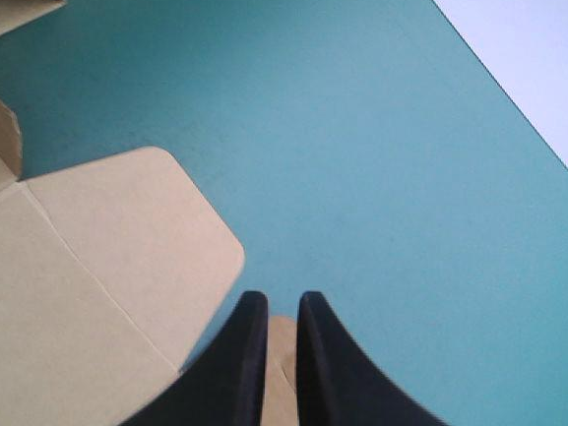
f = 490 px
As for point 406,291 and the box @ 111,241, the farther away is point 406,291.
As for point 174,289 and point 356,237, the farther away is point 356,237.
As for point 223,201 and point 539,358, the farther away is point 539,358.
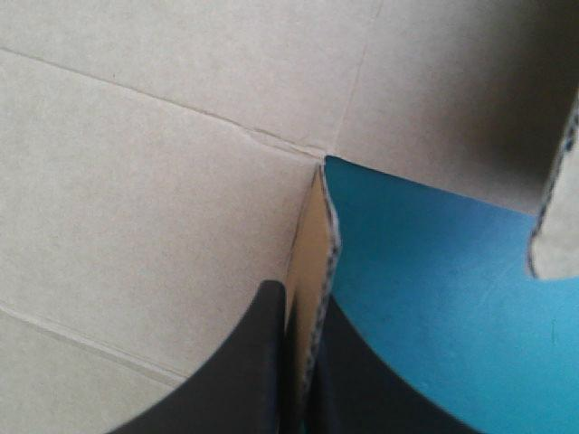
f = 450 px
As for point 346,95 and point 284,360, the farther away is point 346,95.
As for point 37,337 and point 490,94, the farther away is point 37,337.
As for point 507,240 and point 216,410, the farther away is point 507,240.
